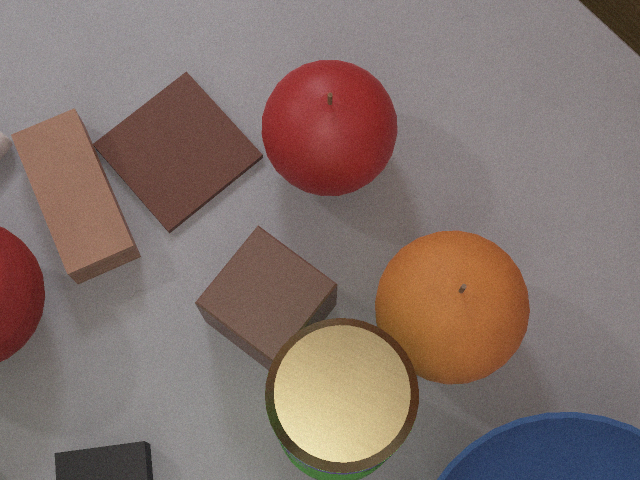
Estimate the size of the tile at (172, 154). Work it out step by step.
Actual size ≈ 7.0 cm
Edges: (131, 188), (224, 113)
Apparent size = √((224 − 131)² + (188 − 113)²) = 119 px
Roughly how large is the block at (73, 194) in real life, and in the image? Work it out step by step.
Actual size ≈ 9.2 cm
Edges: (42, 122), (107, 271)
Apparent size = √((107 − 42)² + (271 − 122)²) = 163 px
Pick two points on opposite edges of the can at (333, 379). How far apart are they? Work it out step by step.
Actual size ≈ 6.7 cm
Edges: (307, 326), (378, 467)
Apparent size = √((378 − 307)² + (467 − 326)²) = 158 px
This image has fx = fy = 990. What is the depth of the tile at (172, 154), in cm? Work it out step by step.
Distance from the camera = focal length × actual size ÷ apparent size = 990 × 7.0 ÷ 119 = 58.2 cm
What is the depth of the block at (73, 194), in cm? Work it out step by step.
Distance from the camera = focal length × actual size ÷ apparent size = 990 × 9.2 ÷ 163 = 55.9 cm
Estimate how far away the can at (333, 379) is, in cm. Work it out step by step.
Distance from the camera = focal length × actual size ÷ apparent size = 990 × 6.7 ÷ 158 = 42.0 cm
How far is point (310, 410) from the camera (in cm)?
41.6
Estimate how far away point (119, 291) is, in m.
0.56
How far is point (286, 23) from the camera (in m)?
0.60
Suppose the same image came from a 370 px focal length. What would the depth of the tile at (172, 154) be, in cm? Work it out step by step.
Distance from the camera = focal length × actual size ÷ apparent size = 370 × 7.0 ÷ 119 = 21.8 cm
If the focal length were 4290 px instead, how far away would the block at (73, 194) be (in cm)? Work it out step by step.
Distance from the camera = focal length × actual size ÷ apparent size = 4290 × 9.2 ÷ 163 = 242.1 cm
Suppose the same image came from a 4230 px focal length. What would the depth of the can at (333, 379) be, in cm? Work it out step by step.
Distance from the camera = focal length × actual size ÷ apparent size = 4230 × 6.7 ÷ 158 = 179.4 cm
